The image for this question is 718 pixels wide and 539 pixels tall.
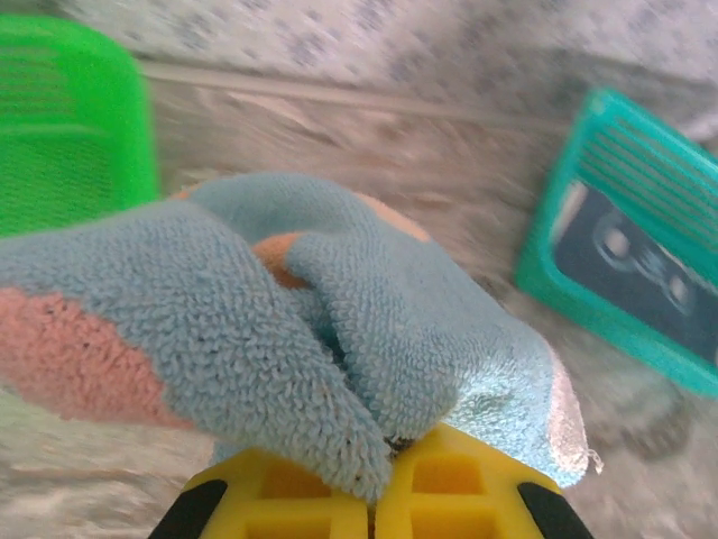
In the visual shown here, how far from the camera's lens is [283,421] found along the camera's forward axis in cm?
6.0

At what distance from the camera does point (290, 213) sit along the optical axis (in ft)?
0.293

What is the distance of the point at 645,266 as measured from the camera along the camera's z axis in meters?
0.506

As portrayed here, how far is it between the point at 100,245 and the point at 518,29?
0.519m

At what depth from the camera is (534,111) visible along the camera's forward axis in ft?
1.979

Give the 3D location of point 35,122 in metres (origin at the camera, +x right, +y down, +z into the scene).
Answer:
(-0.298, -0.133, 0.394)

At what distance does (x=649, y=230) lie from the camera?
22.63 inches

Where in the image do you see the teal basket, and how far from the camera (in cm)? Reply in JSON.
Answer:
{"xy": [537, 270], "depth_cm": 40.5}

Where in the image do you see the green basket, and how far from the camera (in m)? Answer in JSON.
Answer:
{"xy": [67, 135], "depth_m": 0.405}

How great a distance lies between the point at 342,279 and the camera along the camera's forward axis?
74 millimetres

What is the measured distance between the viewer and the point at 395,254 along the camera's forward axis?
87mm

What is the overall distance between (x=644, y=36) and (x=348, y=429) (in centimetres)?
60.1

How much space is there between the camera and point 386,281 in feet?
0.259

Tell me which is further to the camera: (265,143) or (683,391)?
(683,391)

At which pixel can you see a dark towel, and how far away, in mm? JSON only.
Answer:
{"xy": [640, 263], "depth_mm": 506}

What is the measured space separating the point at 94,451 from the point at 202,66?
1.283 ft

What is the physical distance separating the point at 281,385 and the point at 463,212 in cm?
48.0

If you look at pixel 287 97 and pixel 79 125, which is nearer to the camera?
pixel 79 125

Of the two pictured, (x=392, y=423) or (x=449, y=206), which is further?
(x=449, y=206)

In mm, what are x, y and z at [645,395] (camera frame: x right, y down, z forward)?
(333, 149, 515)
